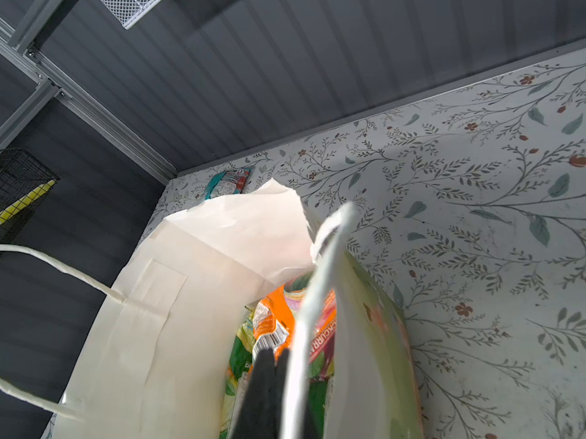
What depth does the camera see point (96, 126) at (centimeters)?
76.7cm.
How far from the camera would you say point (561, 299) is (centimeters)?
30.4cm.
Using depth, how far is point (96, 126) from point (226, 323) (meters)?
0.729m.
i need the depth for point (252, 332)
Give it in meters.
0.322m.
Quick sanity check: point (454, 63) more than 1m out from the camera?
No.
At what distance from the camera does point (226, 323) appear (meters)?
0.309m.
